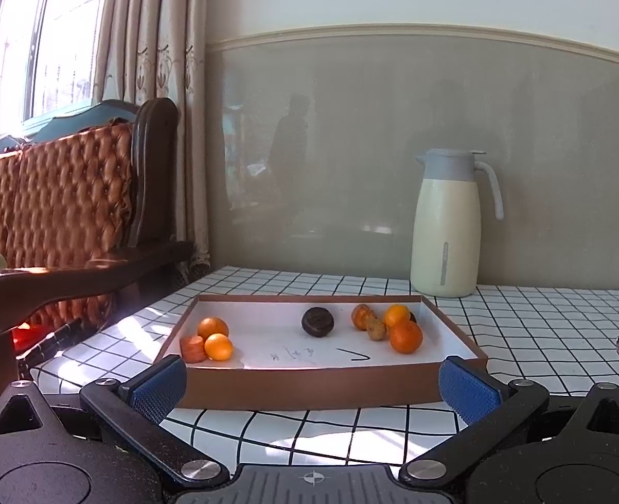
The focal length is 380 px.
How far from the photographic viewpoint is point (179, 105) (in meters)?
0.836

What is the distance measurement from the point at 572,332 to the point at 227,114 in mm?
849

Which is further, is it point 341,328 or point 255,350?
point 341,328

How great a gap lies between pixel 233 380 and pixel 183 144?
26.97 inches

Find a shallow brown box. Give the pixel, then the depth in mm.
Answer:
[314,387], 338 mm

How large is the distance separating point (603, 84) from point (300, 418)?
36.13 inches

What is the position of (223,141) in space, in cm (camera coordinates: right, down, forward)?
(-20.6, -26.5, 88.6)

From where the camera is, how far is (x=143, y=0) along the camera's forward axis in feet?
2.553

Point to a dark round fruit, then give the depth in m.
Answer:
(318, 321), 0.509 m

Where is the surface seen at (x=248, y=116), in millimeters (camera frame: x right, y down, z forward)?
(-144, -318, 860)

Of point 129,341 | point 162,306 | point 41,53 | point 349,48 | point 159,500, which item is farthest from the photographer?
point 41,53

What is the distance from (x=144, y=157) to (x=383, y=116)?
1.695ft

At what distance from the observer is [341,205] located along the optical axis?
840mm

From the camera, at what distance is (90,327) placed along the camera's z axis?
0.729m

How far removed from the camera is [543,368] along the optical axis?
39.8 centimetres

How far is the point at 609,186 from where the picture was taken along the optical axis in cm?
66.8

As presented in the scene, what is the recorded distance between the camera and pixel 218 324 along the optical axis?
18.03 inches

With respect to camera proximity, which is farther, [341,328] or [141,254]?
[141,254]

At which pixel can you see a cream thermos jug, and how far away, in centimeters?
(447, 223), 65.5 centimeters

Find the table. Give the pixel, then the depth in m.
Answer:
(571, 323), 0.524 m

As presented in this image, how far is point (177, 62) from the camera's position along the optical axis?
814 mm
